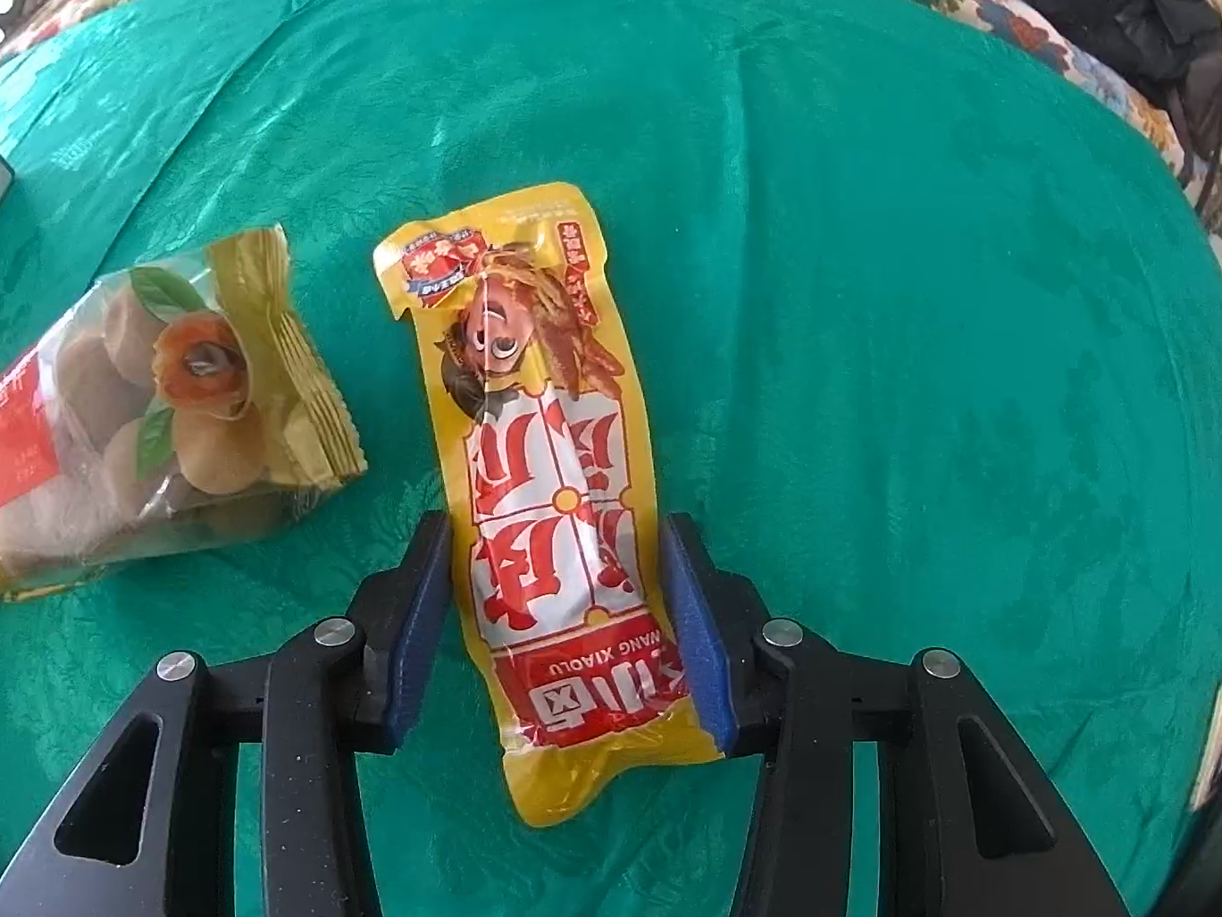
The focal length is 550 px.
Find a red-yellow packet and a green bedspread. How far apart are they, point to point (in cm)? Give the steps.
Red-yellow packet: pixel (531, 384), depth ~ 11.0 cm
Green bedspread: pixel (928, 315), depth ~ 13.8 cm
Difference in the image plane ~ 12.0 cm
Depth difference = 13.8 - 11.0 = 2.8 cm
Straight-line distance = sqrt(difference in the image plane**2 + depth difference**2) = sqrt(12.0**2 + 2.8**2) = 12.3 cm
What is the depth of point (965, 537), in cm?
11.1
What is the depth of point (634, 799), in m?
0.093
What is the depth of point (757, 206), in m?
0.154
